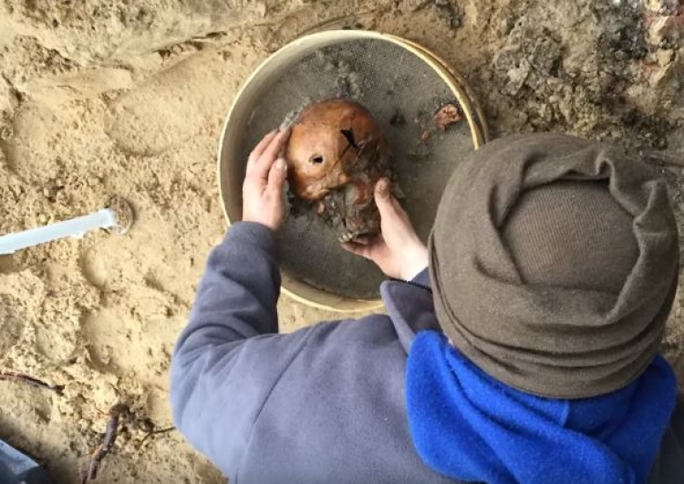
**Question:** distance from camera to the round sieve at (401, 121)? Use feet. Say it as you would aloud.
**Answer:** Five feet

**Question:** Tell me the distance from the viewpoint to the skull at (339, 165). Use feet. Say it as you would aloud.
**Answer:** Five feet

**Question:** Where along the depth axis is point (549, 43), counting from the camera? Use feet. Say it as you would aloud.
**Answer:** Five feet

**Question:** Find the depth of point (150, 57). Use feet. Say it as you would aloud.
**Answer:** Five feet

